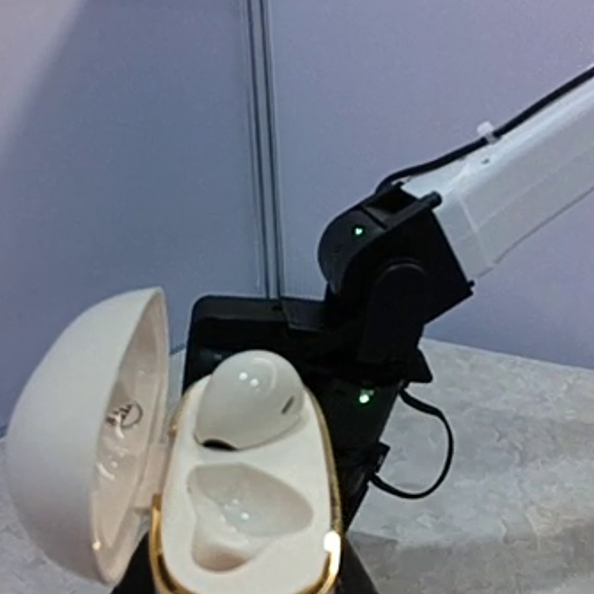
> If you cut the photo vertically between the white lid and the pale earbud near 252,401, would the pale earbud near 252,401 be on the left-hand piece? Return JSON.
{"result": "no"}
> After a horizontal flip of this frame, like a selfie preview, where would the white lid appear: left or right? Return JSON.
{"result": "right"}
